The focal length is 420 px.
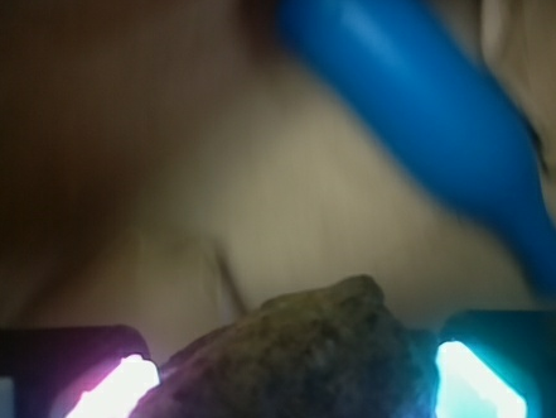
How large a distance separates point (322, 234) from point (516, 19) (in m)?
0.084

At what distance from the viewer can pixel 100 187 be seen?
0.431 ft

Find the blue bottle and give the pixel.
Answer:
(435, 113)

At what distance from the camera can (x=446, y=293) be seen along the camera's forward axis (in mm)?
121

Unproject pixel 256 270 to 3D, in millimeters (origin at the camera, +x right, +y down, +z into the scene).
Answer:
(-7, 19, 129)

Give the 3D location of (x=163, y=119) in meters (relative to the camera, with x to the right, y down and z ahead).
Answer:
(-0.037, -0.029, 0.133)

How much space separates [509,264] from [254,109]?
89mm

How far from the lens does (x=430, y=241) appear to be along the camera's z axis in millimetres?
122

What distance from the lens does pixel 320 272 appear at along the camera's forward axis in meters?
0.127

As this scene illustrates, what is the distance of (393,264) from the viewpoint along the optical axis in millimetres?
123

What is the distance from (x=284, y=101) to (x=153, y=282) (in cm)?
7.1

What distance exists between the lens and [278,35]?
128 mm

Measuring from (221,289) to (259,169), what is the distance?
0.039m

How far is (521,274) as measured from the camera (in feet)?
0.387

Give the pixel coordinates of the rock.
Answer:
(295, 408)

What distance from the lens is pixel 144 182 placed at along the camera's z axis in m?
0.134
